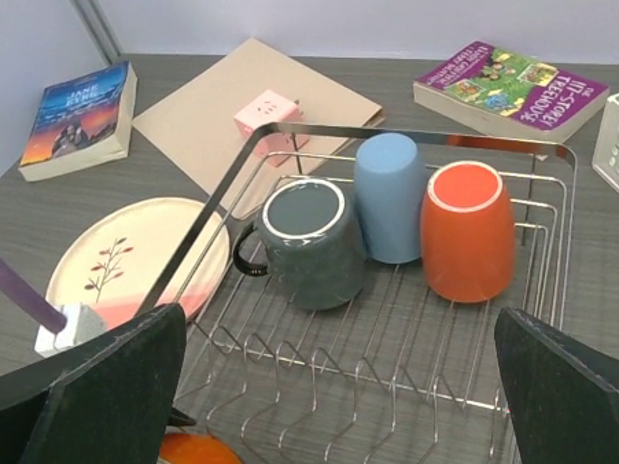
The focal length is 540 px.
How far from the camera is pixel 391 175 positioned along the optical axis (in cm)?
43.8

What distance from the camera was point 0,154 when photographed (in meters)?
0.827

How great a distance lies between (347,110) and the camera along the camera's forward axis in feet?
2.292

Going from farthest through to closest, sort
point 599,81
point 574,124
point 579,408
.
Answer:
1. point 599,81
2. point 574,124
3. point 579,408

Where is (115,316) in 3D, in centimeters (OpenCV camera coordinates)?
(-19.8, 8.7, 56.3)

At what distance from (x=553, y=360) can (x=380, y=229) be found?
1.219 ft

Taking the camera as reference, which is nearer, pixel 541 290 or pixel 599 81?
pixel 541 290

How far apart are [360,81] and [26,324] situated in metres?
0.517

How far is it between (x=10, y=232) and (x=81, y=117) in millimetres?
198

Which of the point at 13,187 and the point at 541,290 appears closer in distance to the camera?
the point at 541,290

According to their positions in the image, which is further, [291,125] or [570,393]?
[291,125]

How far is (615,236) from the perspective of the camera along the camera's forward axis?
0.499 metres

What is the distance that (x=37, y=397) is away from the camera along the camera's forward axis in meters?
0.084

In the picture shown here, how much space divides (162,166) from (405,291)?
1.269 ft

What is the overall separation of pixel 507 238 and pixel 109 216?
46.8 cm

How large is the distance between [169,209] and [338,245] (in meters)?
0.289

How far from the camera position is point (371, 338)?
0.486 metres

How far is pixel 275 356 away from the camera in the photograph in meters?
0.488

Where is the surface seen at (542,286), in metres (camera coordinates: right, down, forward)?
(0.215, 0.050, 0.479)

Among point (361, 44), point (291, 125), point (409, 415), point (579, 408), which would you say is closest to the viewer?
point (579, 408)

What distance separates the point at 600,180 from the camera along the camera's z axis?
549mm

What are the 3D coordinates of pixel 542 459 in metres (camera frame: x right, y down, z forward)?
(0.050, 0.049, 0.109)

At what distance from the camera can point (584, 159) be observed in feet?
1.878
